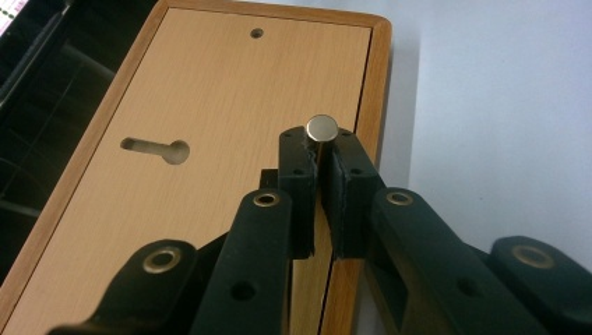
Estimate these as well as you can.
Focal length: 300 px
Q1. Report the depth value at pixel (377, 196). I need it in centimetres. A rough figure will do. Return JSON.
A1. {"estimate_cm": 7}

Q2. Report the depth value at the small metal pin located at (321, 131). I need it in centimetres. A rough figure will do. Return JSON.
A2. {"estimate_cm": 9}

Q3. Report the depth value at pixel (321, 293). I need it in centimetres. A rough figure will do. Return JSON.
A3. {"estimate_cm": 9}

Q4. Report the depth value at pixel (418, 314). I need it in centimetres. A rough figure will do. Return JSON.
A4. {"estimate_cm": 5}

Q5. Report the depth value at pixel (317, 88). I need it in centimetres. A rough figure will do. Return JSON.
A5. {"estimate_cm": 13}

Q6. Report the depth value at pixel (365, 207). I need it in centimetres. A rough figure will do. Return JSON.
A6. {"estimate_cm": 8}

